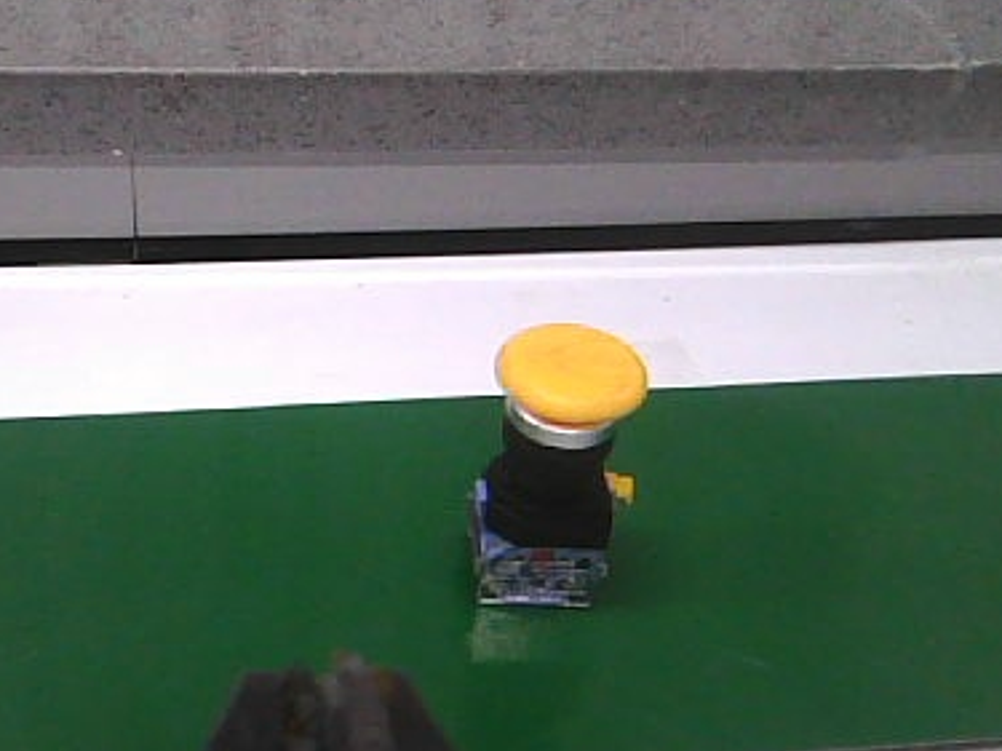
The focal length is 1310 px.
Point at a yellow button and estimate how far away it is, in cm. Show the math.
Pixel: (573, 375)
Edge pixels: (498, 375), (645, 375)
Size in the image = 645 - 498 = 147 px
True size ~ 3.5 cm
Distance from the camera = focal length * true size / size in the image = 1310 * 3.5 / 147 = 31.2 cm
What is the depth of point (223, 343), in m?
0.566
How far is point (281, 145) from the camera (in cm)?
57.3
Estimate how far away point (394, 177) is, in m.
0.602
